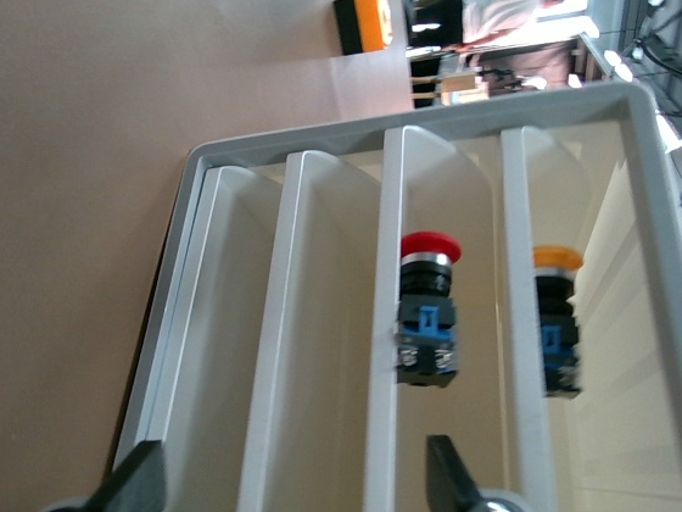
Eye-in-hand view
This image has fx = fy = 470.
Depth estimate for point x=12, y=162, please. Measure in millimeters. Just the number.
211

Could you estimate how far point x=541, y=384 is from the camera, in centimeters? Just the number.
21.6

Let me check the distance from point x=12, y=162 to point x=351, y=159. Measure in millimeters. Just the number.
190

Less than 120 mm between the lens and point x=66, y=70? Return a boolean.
false

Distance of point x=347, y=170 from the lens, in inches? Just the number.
12.6

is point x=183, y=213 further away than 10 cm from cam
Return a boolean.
true

